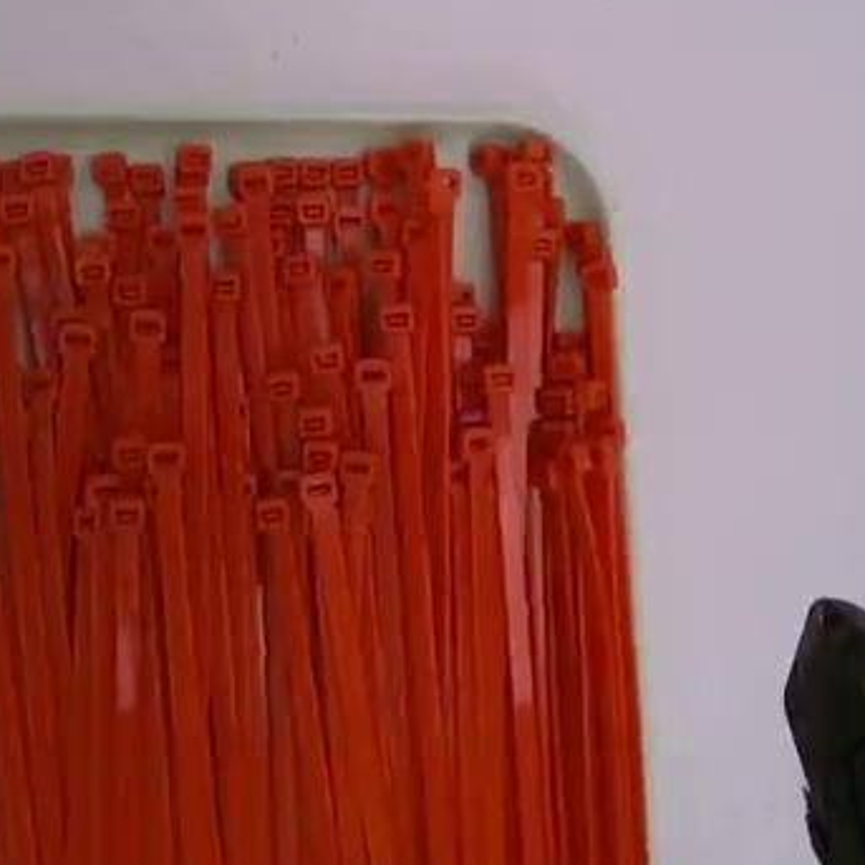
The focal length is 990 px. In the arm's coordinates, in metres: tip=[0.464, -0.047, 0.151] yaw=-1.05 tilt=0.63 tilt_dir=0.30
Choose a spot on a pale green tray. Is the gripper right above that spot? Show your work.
Pale green tray: pixel (92, 129)
Spot straight below the gripper: (217, 537)
Offset right in the picture ~ -0.035 m
Offset up in the picture ~ 0.108 m
Picture right, in the arm's axes = (cos(yaw), sin(yaw)) = (cos(-1.05), sin(-1.05)) = (0.498, -0.867)
Picture up, in the arm's axes = (-sin(yaw), cos(yaw)) = (0.867, 0.498)
Move = offset right * picture right + offset up * picture up = -0.035 * (0.498, -0.867) + 0.108 * (0.867, 0.498) = (0.076, 0.084) m
New position = tip + move = (0.464, -0.047) + (0.076, 0.084) = (0.540, 0.037) m
Distance to move = sqrt(0.076**2 + 0.084**2) = 0.113 m
Lined up (within 0.02 m)? 0.113 >= 0.02, so no
